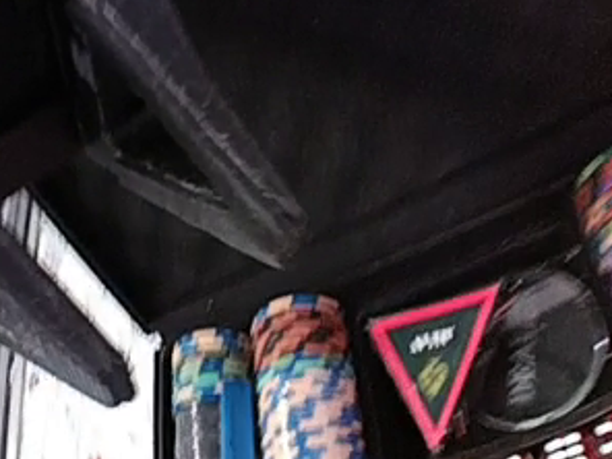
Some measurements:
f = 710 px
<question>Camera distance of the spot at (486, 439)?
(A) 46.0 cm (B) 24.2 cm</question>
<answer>(B)</answer>
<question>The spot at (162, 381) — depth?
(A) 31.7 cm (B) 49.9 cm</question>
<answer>(A)</answer>
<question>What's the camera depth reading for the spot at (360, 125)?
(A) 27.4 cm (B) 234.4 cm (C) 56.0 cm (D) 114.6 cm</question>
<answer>(A)</answer>
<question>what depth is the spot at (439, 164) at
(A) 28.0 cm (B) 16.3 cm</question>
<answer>(A)</answer>
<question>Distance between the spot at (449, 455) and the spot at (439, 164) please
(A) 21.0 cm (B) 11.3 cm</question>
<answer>(B)</answer>
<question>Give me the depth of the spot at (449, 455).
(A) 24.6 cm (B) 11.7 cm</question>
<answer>(A)</answer>
